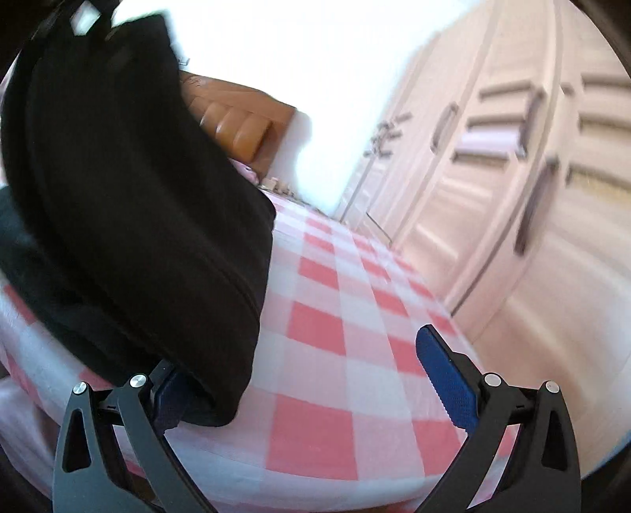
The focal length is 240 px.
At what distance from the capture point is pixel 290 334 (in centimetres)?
21.1

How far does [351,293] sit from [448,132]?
656 mm

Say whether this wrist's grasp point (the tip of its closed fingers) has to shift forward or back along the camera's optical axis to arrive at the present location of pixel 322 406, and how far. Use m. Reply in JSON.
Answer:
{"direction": "forward", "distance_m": 0.026}

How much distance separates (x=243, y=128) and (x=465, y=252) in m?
1.636

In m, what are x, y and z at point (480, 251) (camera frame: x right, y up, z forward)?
(0.310, 0.021, 0.391)

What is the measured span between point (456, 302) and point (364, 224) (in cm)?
73.6

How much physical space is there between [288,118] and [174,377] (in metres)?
1.841

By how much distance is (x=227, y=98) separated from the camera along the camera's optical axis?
1.425 metres

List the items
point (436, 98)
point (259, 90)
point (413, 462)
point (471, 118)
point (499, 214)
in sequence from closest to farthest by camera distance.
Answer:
point (413, 462) < point (499, 214) < point (471, 118) < point (436, 98) < point (259, 90)

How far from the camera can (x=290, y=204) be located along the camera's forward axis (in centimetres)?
60.5

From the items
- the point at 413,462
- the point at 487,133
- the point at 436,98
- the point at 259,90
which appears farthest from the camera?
the point at 259,90

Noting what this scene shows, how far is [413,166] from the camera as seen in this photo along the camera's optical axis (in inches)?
31.68

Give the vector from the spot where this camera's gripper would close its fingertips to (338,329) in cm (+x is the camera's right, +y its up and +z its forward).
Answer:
(2.0, -3.3, 11.8)

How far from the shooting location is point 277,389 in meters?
0.154

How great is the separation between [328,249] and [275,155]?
5.090ft

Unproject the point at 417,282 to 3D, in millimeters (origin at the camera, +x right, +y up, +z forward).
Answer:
(222, -44, 511)

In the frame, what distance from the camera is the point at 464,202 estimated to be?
18.89 inches

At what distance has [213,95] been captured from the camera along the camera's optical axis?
4.598ft

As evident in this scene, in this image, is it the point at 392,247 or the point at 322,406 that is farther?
the point at 392,247

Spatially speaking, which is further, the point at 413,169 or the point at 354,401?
the point at 413,169

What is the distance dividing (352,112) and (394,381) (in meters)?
1.871

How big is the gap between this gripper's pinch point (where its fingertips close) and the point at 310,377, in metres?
0.071

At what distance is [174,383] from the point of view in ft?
0.231

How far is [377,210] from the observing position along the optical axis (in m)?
1.006

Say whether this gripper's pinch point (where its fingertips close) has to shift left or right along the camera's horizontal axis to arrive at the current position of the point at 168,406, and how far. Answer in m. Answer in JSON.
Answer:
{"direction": "left", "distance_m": 0.052}

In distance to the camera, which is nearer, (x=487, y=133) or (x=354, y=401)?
(x=354, y=401)

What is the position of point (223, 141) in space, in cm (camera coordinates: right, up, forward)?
(-67.6, 87.0, 149.7)
